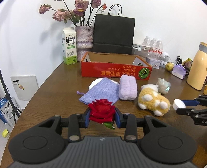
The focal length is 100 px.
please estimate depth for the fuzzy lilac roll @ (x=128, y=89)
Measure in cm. about 27.9cm
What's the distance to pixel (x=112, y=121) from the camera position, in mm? about 124mm
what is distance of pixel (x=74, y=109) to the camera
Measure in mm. about 251mm
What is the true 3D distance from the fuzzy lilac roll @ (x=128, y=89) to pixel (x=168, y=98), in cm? about 19.6cm
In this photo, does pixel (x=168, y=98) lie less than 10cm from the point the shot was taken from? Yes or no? no
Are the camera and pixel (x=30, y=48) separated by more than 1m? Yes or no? no
